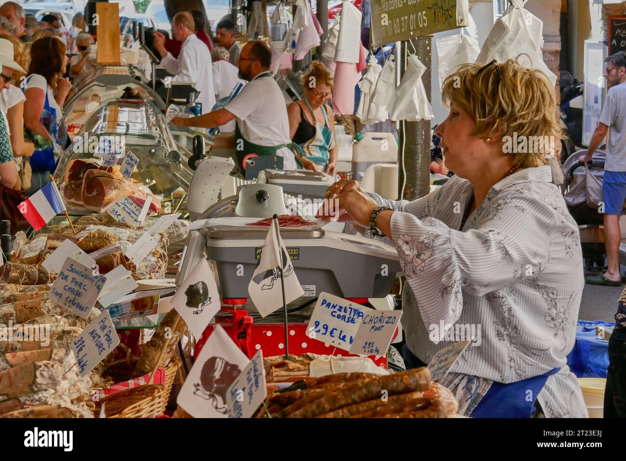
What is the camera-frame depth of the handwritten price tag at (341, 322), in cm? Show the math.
Edge pixels: (311, 314), (357, 330)
Real span parallel to the image plane ≈ 11.4 cm
Span in pixels = sqrt((357 - 311)^2 + (330 - 314)^2) = 49 px
Focal length ≈ 690 px
Distance from the camera = focal length * real span / span in pixels = 690 * 11.4 / 49 = 160.5 cm
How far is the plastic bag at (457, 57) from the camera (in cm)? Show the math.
Edge pixels: (441, 37), (441, 89)
Real span parallel to the image plane ≈ 27.5 cm
Span in pixels = 89 - 37 = 52 px
Distance from the camera = focal length * real span / span in pixels = 690 * 27.5 / 52 = 364.9 cm
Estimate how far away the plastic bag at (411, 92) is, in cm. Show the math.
Edge pixels: (411, 54), (411, 121)
Real span parallel to the image plane ≈ 37.7 cm
Span in pixels = 121 - 54 = 67 px
Distance from the camera = focal length * real span / span in pixels = 690 * 37.7 / 67 = 388.3 cm
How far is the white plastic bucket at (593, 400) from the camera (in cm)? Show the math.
Edge pixels: (591, 377), (591, 418)
Real span parallel to the image plane ≈ 17.7 cm
Span in pixels = 418 - 377 = 41 px
Distance from the camera = focal length * real span / span in pixels = 690 * 17.7 / 41 = 297.9 cm
